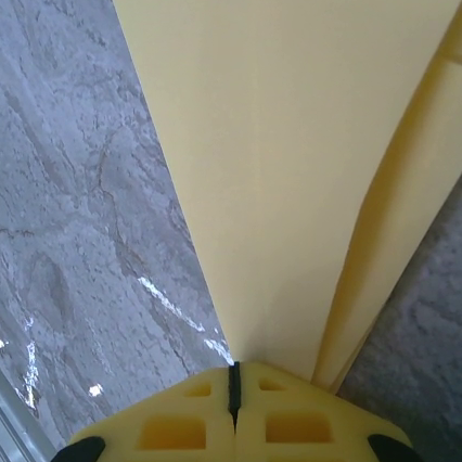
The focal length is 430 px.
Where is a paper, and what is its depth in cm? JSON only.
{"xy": [458, 103], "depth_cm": 5.8}
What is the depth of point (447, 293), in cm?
6.5
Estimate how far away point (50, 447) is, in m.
0.181
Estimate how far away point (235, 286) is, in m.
0.092
